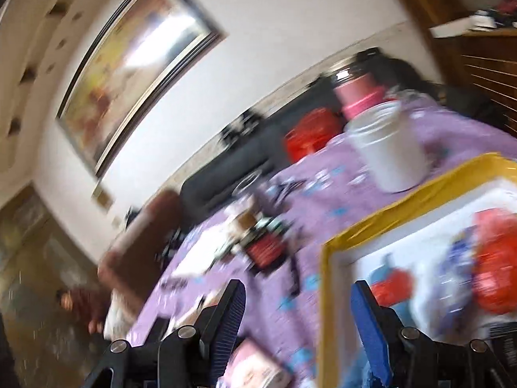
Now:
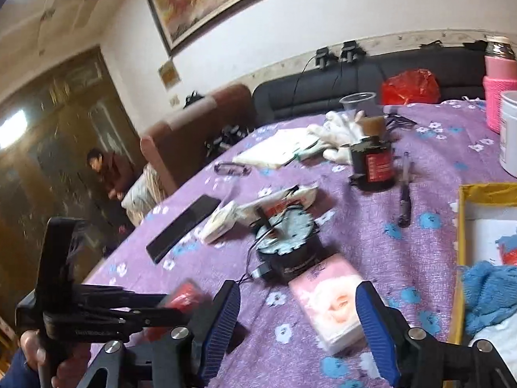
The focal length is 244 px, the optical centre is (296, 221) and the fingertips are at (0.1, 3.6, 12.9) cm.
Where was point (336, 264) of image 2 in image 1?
[244, 348]
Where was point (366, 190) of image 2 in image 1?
[266, 272]
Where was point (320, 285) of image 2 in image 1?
[235, 369]
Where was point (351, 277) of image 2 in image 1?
[254, 356]
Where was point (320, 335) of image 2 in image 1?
out of view
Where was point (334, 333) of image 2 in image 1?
out of view
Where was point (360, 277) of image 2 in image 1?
[261, 354]
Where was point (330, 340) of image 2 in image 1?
out of view
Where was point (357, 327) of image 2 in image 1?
out of view
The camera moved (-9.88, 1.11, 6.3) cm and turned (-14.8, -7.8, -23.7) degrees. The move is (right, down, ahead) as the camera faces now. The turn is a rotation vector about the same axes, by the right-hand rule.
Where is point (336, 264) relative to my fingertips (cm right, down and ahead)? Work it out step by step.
Match in image 1: (244, 348)
Lens distortion: too large to triangulate
Depth by eye ~ 21.1 cm
Right of the camera = (x - centre x) * depth / focal length = (336 - 296) * 21.1 / 244 = 3.5 cm
Down from the camera = (y - centre y) * depth / focal length = (264 - 221) * 21.1 / 244 = 3.7 cm
Offset = (right, down, depth) - fingertips = (3.5, 3.7, 21.1) - (0.1, 3.6, 12.9) = (3.4, 0.1, 8.2) cm
Between the fingers? no
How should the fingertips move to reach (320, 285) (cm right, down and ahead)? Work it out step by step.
Match in image 1: (235, 369)
Lens distortion: too large to triangulate
Depth by eye ~ 19.9 cm
Right of the camera ~ 2.0 cm
Down from the camera ~ 5.4 cm
Offset = (right, down, depth) - fingertips = (2.0, 5.4, 19.9) - (0.1, 3.6, 12.9) = (1.9, 1.8, 7.0) cm
Between the fingers? no
